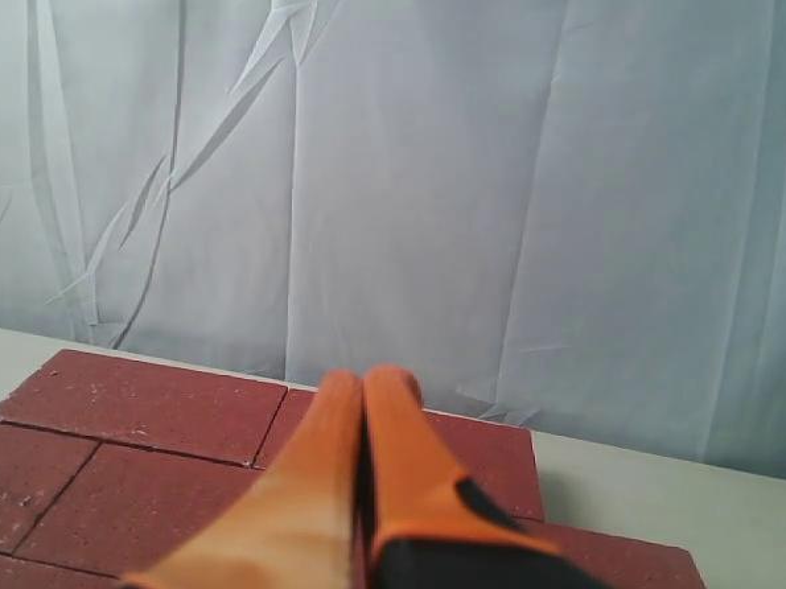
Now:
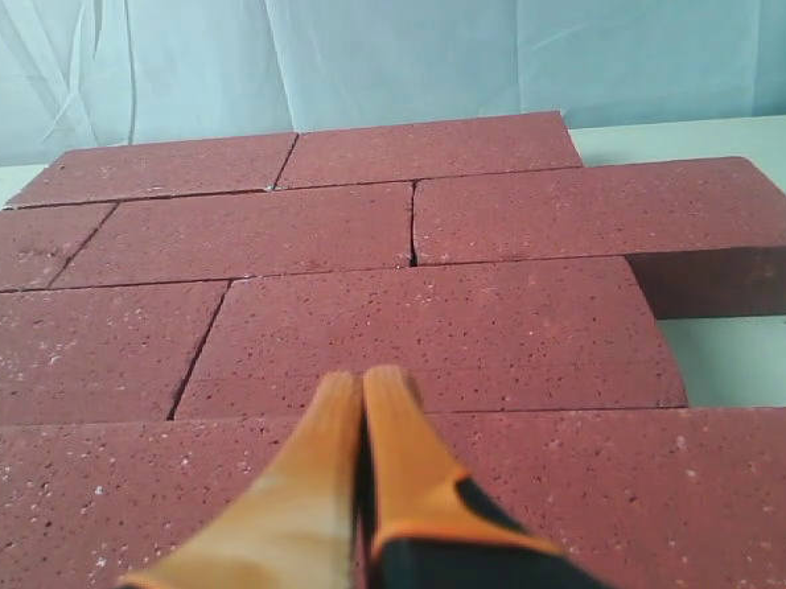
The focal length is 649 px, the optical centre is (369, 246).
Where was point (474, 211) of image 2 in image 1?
hidden
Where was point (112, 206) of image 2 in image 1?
[94, 447]
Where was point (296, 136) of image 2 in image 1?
[285, 392]
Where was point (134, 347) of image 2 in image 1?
out of view
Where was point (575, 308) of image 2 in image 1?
out of view
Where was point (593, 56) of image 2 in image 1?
[570, 373]
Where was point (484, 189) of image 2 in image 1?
hidden
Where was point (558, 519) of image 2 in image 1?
out of view
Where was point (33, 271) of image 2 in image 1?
[2, 524]
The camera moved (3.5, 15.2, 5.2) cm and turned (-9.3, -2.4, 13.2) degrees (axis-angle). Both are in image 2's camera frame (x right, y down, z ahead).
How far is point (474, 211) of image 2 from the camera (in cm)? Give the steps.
Same point in image 1: hidden, so can't triangulate
Depth by eye: about 44.2 cm
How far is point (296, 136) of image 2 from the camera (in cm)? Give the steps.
Same point in image 1: (285, 392)
Lens distortion: small
Corrected for the turn = (285, 392) rotated by (9.3, 2.4, -13.2) degrees = (337, 297)
Disparity in y = 297 - 136 = 161 px
Pixels from centre = 297 - 246 = 51 px
Depth = (focal length * move down - pixels from centre * move ahead) / disparity = (649 * 15.2 - 51 * 5.2) / 161 = (9864.8 - 265.2) / 161 = 9599.6 / 161 = 59.6 cm
